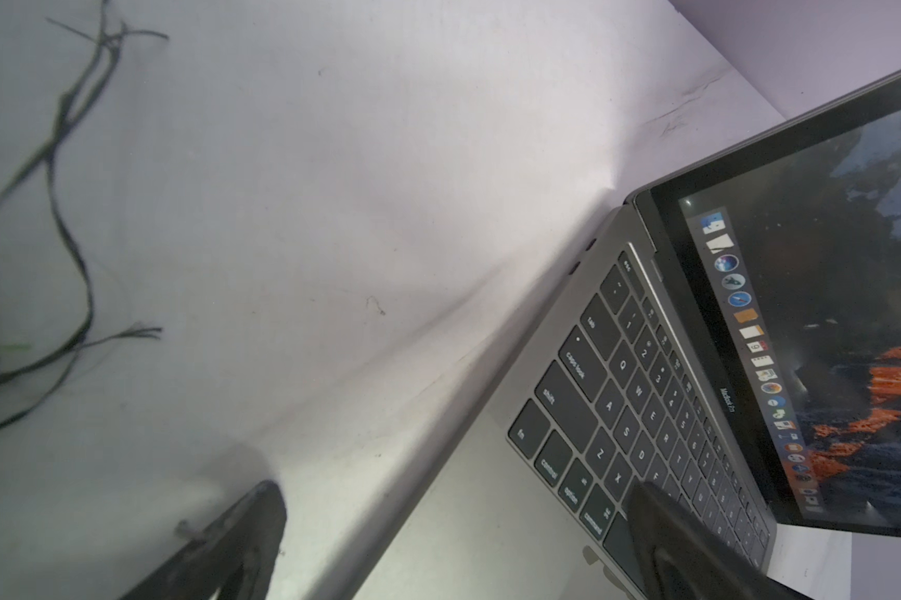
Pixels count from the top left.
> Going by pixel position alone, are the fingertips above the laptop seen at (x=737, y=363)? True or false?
False.
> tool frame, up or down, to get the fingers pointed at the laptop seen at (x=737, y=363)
Down.
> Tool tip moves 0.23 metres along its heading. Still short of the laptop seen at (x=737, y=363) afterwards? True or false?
False.
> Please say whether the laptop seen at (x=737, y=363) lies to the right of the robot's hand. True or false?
True.
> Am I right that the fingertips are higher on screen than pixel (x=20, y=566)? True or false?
True.
